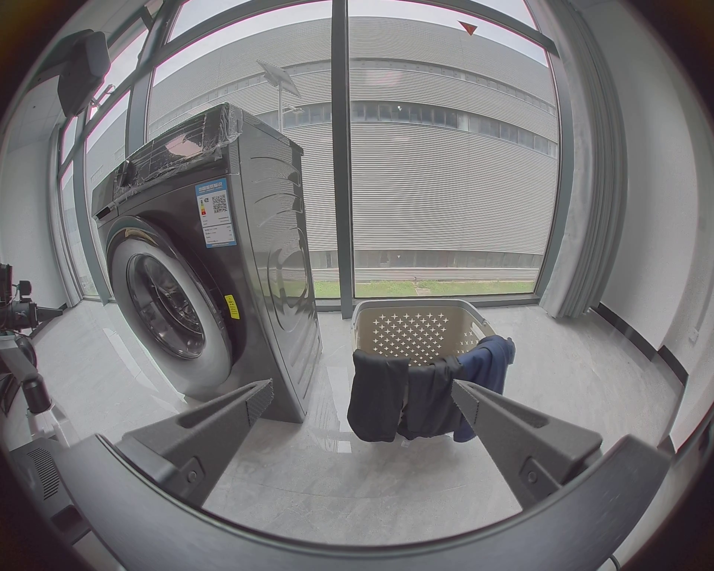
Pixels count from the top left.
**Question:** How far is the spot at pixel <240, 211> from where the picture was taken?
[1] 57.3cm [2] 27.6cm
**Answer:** [2] 27.6cm

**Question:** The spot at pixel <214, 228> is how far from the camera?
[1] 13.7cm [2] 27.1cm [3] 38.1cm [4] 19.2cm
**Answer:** [2] 27.1cm

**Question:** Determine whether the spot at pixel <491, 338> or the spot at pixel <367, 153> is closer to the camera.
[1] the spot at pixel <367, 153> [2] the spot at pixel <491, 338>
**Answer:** [2] the spot at pixel <491, 338>

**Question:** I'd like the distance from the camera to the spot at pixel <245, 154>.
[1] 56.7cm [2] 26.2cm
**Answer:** [2] 26.2cm

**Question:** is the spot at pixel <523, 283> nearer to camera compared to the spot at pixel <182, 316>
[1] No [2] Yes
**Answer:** [1] No

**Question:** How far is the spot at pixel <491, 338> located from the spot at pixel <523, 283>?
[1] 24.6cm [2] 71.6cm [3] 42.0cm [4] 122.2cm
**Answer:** [4] 122.2cm

